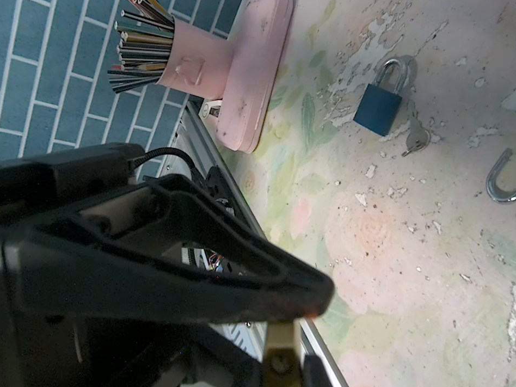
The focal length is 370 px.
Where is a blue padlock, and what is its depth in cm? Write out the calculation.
Location: (378, 107)
Edge pixels: (369, 129), (398, 59)
Size in pixels = √((398 - 369)² + (129 - 59)²) = 76 px
True size ≈ 6.4 cm
Depth = focal length · true size / size in pixels = 370 · 6.4 / 76 = 31.2 cm
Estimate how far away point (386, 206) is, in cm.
31.3
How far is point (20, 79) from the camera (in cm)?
59.6
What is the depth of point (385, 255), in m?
0.31
